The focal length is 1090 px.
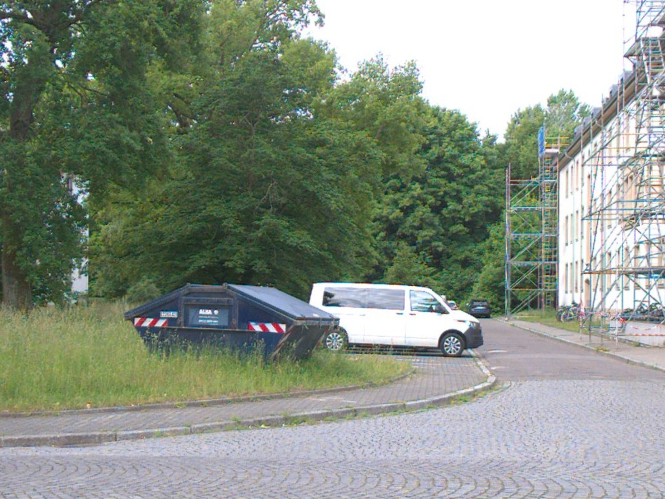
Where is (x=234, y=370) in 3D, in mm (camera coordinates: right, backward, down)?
(-1590, -17548, 1863)

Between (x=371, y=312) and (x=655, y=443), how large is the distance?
66.4 feet

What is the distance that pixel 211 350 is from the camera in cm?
1795

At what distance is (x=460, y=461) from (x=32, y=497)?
4.01 meters

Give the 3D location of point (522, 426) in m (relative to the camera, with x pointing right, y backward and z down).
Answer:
(2.33, -13.43, 2.07)

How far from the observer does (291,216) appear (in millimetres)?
52102

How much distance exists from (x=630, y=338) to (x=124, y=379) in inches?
1053

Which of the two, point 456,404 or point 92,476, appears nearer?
point 92,476

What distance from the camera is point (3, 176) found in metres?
33.1

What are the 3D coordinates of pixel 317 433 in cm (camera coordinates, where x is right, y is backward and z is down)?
(-18, -1286, 207)

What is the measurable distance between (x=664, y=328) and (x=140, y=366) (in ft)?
99.7

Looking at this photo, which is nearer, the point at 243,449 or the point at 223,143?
the point at 243,449

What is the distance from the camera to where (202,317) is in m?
19.0

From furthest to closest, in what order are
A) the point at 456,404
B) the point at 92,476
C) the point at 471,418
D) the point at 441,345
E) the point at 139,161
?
the point at 139,161 → the point at 441,345 → the point at 456,404 → the point at 471,418 → the point at 92,476

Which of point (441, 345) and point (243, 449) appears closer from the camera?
point (243, 449)

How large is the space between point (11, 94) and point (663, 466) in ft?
89.1

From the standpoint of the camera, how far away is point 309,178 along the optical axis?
47.7 meters

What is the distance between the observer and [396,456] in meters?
10.7

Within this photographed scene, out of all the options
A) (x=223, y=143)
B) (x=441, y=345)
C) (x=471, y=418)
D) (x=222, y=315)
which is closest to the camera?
(x=471, y=418)

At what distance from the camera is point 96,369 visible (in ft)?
54.7

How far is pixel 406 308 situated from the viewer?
104 ft

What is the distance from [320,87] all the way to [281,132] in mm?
7951

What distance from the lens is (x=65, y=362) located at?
1704 cm
